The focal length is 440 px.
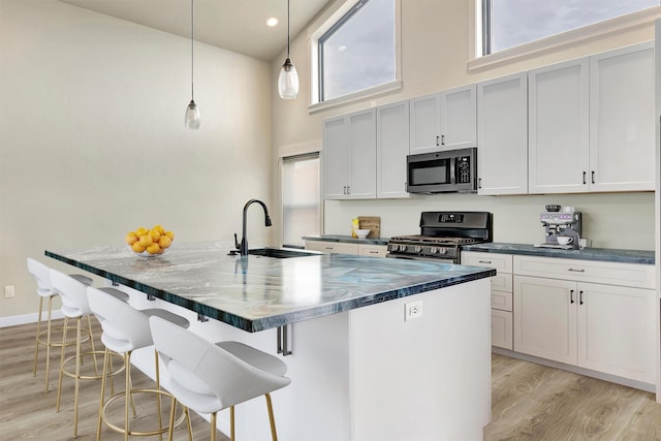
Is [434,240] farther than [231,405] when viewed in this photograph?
Yes

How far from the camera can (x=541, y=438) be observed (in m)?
2.24

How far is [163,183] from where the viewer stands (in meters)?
5.49

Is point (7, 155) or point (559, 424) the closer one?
point (559, 424)

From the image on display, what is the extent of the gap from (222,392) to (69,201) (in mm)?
4392

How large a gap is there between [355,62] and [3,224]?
4.24 meters

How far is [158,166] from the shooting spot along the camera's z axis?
545 centimetres

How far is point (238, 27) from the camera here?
564cm

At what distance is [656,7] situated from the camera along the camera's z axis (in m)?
3.04

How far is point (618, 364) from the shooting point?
2.84 metres

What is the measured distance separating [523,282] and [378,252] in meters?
1.55

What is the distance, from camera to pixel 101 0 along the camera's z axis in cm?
482

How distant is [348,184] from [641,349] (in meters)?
3.11

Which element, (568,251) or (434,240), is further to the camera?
(434,240)

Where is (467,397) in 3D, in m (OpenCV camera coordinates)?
(0.63, 0.82, 2.05)

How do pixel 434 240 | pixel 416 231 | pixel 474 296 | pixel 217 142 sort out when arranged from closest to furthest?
pixel 474 296, pixel 434 240, pixel 416 231, pixel 217 142

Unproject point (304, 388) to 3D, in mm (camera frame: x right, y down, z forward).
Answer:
(-105, 668, 1756)

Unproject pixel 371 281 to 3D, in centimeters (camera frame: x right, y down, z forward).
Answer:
(17, 25, 179)

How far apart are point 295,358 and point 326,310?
0.52 metres

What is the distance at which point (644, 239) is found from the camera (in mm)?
3141

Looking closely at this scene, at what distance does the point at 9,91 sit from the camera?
444 cm

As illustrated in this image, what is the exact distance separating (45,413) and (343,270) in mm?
1989

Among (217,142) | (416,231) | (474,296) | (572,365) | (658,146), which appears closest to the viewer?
(474,296)
